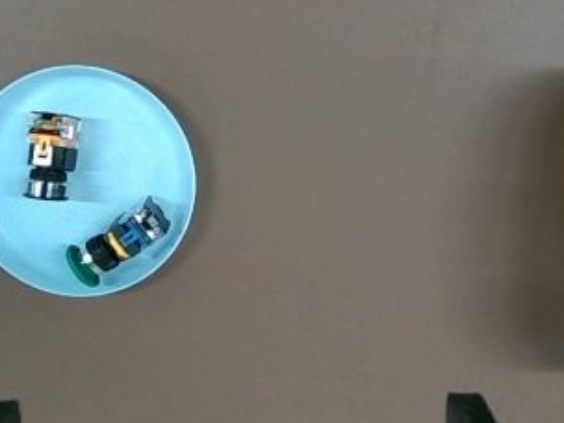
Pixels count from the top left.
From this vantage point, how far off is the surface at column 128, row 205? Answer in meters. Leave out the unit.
0.59

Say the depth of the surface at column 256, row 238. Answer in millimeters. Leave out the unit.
597

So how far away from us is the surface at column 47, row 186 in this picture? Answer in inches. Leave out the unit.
22

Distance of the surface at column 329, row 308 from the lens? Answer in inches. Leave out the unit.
24

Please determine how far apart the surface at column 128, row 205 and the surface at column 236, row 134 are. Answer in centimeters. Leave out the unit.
10

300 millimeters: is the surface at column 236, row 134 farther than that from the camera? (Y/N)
Y.

